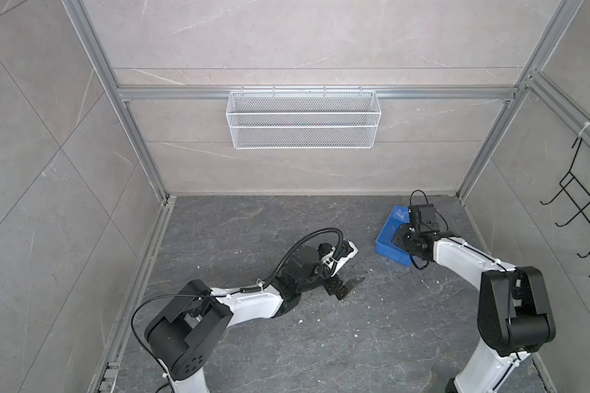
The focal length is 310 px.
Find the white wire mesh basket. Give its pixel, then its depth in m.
(345, 124), 0.900 m
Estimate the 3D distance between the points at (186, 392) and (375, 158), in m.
0.928
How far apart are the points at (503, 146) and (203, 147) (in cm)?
102.3
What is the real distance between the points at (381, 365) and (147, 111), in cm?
102.7
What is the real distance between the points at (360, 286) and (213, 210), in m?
0.606
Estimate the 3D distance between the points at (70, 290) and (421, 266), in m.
0.889
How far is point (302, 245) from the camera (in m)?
0.718
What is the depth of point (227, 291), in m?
0.554
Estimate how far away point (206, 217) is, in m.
1.167
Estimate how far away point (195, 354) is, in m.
0.473
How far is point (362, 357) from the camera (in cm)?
84.7
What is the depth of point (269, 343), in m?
0.867
